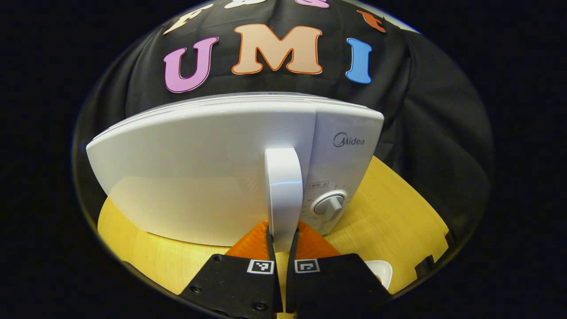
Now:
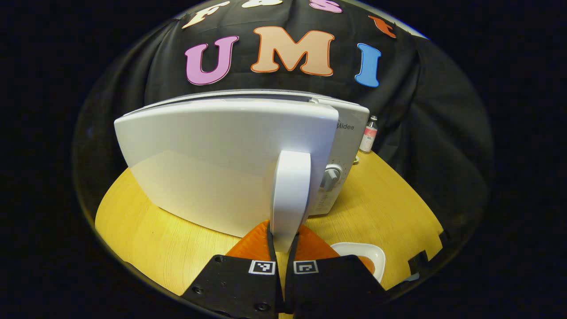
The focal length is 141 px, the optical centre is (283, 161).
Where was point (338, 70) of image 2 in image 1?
[328, 67]
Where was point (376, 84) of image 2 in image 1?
[368, 80]
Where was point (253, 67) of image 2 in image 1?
[234, 69]
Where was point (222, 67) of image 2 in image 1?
[201, 71]
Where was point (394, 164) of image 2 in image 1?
[390, 162]
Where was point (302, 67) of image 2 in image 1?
[288, 66]
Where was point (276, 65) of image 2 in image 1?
[259, 65]
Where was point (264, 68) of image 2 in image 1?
[246, 69]
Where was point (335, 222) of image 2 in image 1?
[338, 241]
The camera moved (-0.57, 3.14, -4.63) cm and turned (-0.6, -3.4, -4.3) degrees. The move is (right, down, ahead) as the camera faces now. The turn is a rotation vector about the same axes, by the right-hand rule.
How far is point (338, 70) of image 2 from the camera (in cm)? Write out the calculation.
In image 1: (328, 67)
Lens distortion: too large to triangulate
Depth by eye ≈ 44.5 cm
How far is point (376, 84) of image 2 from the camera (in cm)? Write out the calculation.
In image 1: (368, 80)
Lens distortion: too large to triangulate
Depth by eye ≈ 46.1 cm
